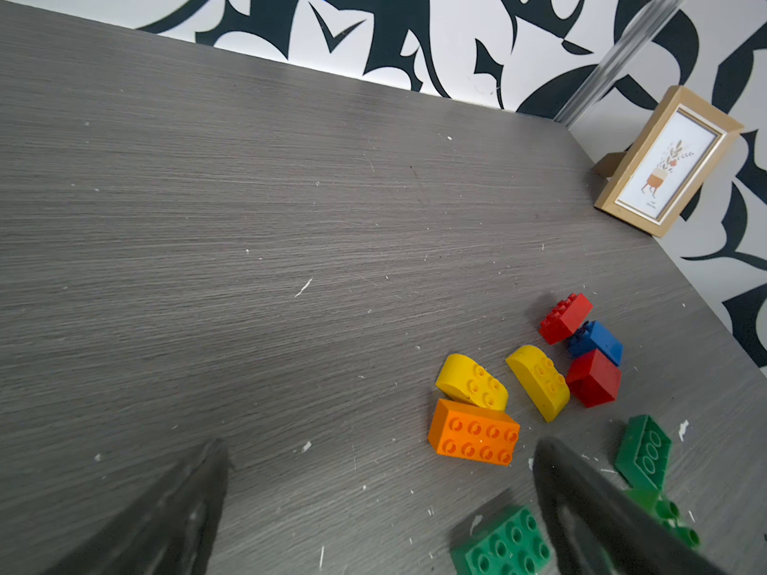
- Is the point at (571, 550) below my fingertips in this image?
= yes
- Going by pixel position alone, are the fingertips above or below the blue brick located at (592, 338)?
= below
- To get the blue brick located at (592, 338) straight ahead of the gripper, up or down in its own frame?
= down
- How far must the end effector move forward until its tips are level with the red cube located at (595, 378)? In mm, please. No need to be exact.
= 171
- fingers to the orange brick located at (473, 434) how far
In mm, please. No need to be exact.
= 167
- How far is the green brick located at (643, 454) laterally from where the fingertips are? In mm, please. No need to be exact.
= 250 right
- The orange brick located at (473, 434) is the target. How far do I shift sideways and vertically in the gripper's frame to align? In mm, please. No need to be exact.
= 72 right, then 114 down
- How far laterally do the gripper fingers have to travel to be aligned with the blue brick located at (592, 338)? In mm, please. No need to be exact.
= 226 right
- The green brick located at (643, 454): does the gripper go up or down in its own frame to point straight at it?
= down
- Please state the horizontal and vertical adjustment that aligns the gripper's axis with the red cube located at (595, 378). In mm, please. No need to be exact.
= 210 right, then 132 down
